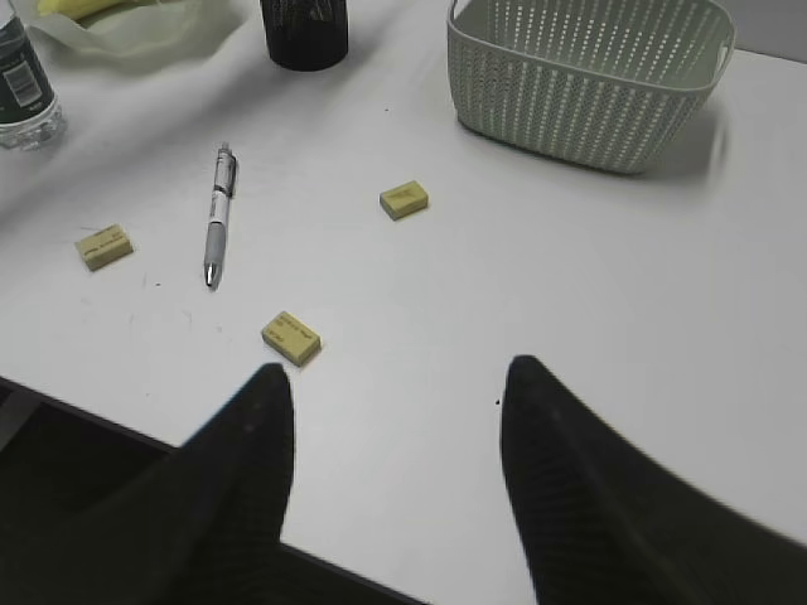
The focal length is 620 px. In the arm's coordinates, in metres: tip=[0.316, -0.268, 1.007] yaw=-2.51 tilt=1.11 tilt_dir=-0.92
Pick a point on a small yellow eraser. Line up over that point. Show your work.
Small yellow eraser: pixel (110, 245)
Spot straight below the gripper: below the picture
Gap right in the picture ≈ -0.198 m
Gap up in the picture ≈ 0.233 m
Picture right, in the arm's axes = (cos(yaw), sin(yaw)) = (cos(-2.51), sin(-2.51)) = (-0.807, -0.590)
Picture up, in the arm's axes = (-sin(yaw), cos(yaw)) = (0.590, -0.807)
Move = gap right · picture right + gap up · picture up = -0.198 · (-0.807, -0.590) + 0.233 · (0.590, -0.807) = (0.297, -0.071) m
Target = tip + move = (0.316, -0.268) + (0.297, -0.071) = (0.613, -0.339) m
Distance to move = √(0.297² + (-0.071)²) = 0.305 m
Lined up already (within 0.02 m)? 0.305 ≥ 0.02, so no
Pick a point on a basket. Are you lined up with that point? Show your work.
Basket: pixel (593, 82)
Spot straight below the gripper: below the picture
Gap right in the picture ≈ 0.137 m
Gap up in the picture ≈ 0.319 m
Picture right, in the arm's axes = (cos(yaw), sin(yaw)) = (cos(-2.51), sin(-2.51)) = (-0.807, -0.590)
Picture up, in the arm's axes = (-sin(yaw), cos(yaw)) = (0.590, -0.807)
Move = gap right · picture right + gap up · picture up = 0.137 · (-0.807, -0.590) + 0.319 · (0.590, -0.807) = (0.078, -0.338) m
Target = tip + move = (0.316, -0.268) + (0.078, -0.338) = (0.394, -0.606) m
Distance to move = √(0.078² + (-0.338)²) = 0.347 m
Lined up (within 0.02 m)? 0.347 ≥ 0.02, so no
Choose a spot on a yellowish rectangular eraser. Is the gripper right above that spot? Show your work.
Yellowish rectangular eraser: pixel (407, 198)
Spot straight below the gripper: below the picture
Gap right in the picture ≈ 0.006 m
Gap up in the picture ≈ 0.279 m
Picture right, in the arm's axes = (cos(yaw), sin(yaw)) = (cos(-2.51), sin(-2.51)) = (-0.807, -0.590)
Picture up, in the arm's axes = (-sin(yaw), cos(yaw)) = (0.590, -0.807)
Move = gap right · picture right + gap up · picture up = 0.006 · (-0.807, -0.590) + 0.279 · (0.590, -0.807) = (0.160, -0.229) m
Target = tip + move = (0.316, -0.268) + (0.160, -0.229) = (0.476, -0.497) m
Distance to move = √(0.160² + (-0.229)²) = 0.279 m
Lined up (within 0.02 m)? 0.279 ≥ 0.02, so no
